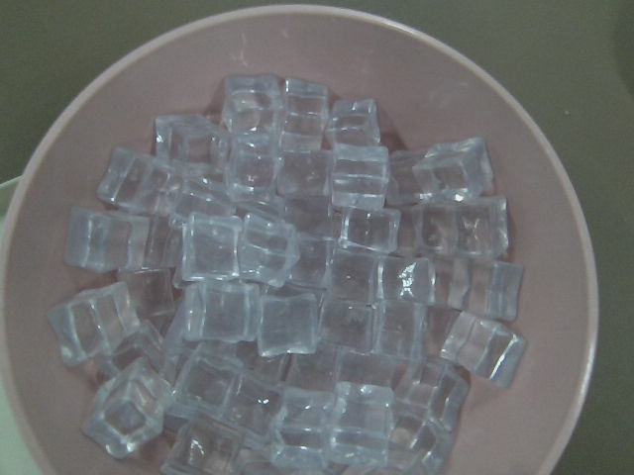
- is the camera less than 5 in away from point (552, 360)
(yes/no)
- No.
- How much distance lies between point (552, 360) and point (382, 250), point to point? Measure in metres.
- 0.079 m.
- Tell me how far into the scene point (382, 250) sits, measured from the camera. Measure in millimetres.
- 207 mm.
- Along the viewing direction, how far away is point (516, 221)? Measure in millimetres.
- 192 mm.
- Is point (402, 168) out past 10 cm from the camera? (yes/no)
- Yes.
